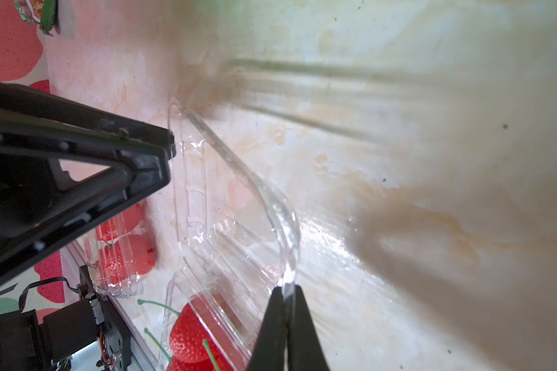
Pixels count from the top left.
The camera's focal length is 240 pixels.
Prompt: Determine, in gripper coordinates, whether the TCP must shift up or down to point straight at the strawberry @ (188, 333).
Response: Down

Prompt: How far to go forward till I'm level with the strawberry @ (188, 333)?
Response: 36 mm

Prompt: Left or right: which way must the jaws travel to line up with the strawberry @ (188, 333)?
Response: Left

